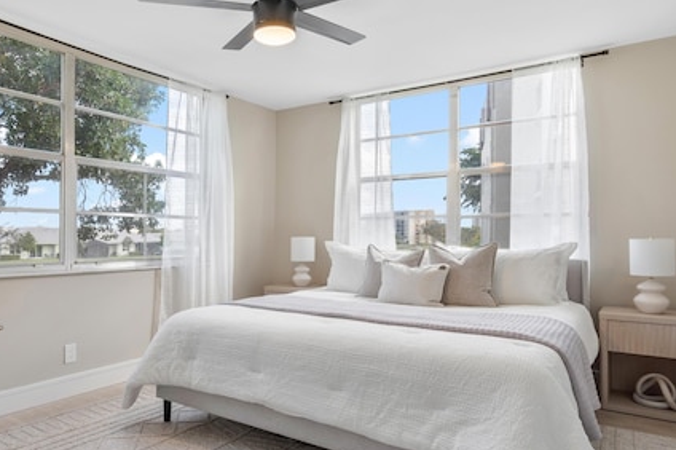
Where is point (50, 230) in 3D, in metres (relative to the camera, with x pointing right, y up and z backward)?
(-2.06, -0.04, -3.36)

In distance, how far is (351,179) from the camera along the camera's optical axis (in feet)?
15.8

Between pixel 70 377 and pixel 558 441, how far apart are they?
3086 mm

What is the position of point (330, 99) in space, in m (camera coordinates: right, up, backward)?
(-0.09, 1.25, -5.02)

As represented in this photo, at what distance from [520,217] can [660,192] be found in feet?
2.94

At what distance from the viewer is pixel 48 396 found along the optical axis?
3171 millimetres

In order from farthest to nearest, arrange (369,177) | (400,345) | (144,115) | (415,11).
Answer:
1. (369,177)
2. (144,115)
3. (415,11)
4. (400,345)

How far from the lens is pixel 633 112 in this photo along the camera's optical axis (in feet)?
12.5

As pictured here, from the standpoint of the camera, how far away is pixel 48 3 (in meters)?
2.86

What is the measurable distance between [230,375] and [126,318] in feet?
5.66

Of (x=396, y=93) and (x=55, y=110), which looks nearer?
(x=55, y=110)

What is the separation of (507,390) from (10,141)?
327 centimetres

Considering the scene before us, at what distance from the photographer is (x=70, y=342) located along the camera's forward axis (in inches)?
133

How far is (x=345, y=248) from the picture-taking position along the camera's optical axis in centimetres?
429

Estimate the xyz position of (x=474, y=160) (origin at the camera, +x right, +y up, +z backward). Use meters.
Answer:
(1.15, 0.55, -4.42)

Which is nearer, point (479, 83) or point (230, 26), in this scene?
point (230, 26)

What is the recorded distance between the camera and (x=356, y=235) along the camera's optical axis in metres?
4.77

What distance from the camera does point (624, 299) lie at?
3.77 m

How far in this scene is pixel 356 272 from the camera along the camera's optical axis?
4113mm

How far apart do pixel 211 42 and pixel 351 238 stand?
2.16 meters

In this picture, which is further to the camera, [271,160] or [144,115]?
[271,160]

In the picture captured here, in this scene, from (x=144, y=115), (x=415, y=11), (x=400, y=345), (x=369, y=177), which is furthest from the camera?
(x=369, y=177)

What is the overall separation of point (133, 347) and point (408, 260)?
7.49 ft
